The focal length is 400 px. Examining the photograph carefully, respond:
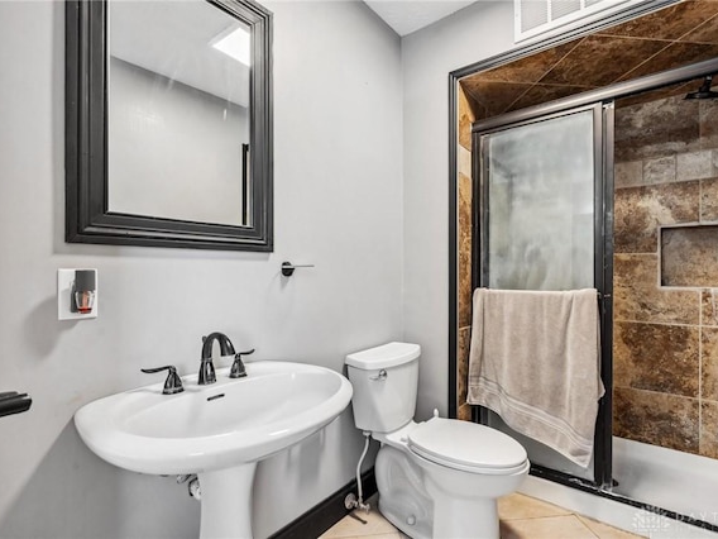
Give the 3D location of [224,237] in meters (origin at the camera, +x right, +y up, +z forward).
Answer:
(-0.44, 0.11, 1.31)

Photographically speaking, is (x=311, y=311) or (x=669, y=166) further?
(x=669, y=166)

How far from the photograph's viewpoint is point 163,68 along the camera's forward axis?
1.20 metres

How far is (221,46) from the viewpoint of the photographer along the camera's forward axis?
4.42 feet

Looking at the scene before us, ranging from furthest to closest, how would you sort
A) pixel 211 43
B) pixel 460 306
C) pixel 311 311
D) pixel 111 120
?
pixel 460 306, pixel 311 311, pixel 211 43, pixel 111 120

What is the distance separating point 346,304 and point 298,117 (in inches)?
32.3

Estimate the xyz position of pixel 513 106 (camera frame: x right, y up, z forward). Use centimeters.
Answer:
(91, 95, 231)

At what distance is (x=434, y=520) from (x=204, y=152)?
158 centimetres

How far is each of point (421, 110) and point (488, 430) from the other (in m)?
1.60

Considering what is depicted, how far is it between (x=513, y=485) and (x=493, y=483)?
80 millimetres

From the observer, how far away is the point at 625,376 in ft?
7.83

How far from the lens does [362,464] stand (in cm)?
192

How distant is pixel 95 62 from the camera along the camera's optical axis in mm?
1034

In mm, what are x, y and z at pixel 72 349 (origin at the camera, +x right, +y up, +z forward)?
(-703, -197, 996)

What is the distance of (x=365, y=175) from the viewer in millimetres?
1925

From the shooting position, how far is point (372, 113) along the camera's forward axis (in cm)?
197

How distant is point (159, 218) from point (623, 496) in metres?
2.13

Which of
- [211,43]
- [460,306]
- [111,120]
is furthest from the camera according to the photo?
[460,306]

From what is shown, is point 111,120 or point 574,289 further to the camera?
point 574,289

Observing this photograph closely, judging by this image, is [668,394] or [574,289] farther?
[668,394]

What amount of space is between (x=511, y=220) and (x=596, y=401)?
91 centimetres

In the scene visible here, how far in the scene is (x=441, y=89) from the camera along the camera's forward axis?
2.03 metres

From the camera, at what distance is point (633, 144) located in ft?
7.78
